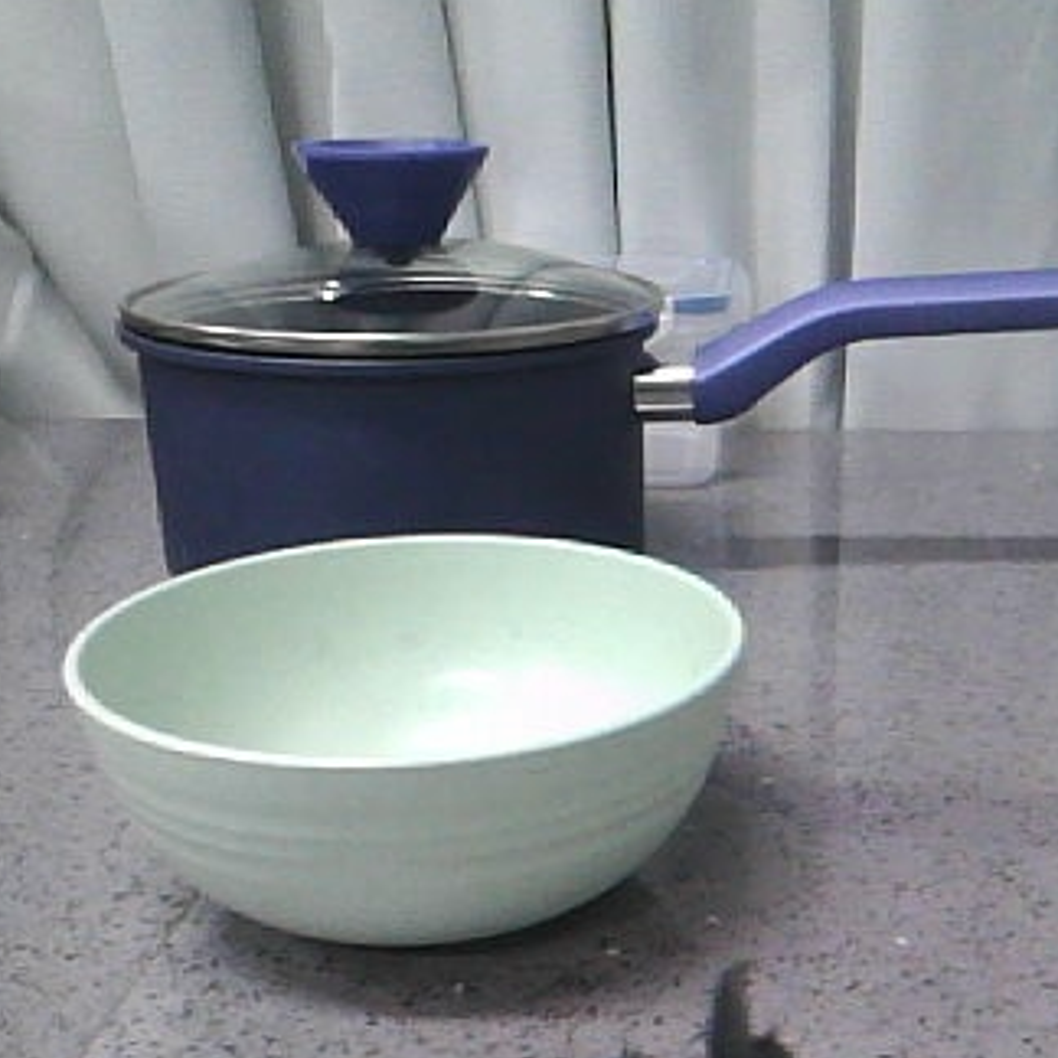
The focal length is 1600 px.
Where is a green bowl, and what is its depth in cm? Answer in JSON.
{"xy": [409, 729], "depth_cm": 38.8}
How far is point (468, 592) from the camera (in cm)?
39.0
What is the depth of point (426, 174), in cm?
48.0
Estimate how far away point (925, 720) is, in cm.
43.0
